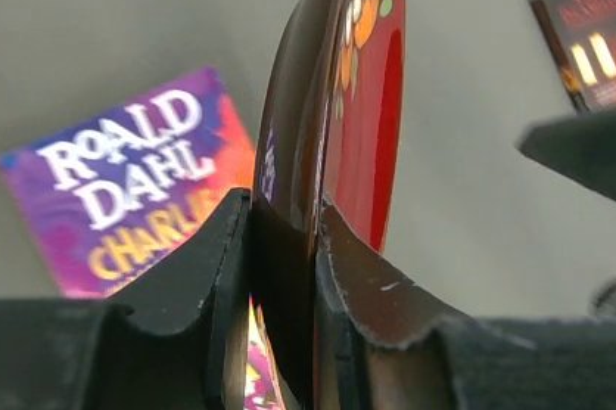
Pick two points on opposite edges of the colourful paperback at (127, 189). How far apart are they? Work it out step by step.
Real span ≈ 12.7 cm
Opposite edges: (35, 235), (244, 131)
Apparent span = √((244 − 35)² + (235 − 131)²) = 233 px
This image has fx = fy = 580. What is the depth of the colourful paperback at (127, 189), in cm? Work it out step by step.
Depth = focal length × real span / apparent span = 580 × 12.7 / 233 = 31.6 cm
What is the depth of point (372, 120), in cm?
20.0
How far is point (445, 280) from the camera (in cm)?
41.6
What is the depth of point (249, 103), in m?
0.378
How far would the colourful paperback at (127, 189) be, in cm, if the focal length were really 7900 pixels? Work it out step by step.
Depth = focal length × real span / apparent span = 7900 × 12.7 / 233 = 430.6 cm
